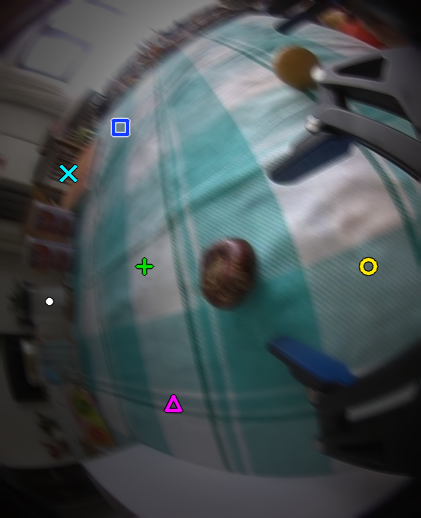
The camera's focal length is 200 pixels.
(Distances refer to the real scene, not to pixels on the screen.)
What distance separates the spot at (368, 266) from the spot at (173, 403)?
It comes to 20.2 cm.
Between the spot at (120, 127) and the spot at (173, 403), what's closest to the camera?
The spot at (173, 403) sits closer.
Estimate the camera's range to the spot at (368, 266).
Roughly 9.3 cm.
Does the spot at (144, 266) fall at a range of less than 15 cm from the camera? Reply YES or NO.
NO.
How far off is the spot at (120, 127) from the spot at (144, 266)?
38.0 cm or so.
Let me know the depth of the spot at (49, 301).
28.8 cm.
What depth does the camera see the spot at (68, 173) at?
Depth: 163.1 cm.
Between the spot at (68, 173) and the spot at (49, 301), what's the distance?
215.0 cm
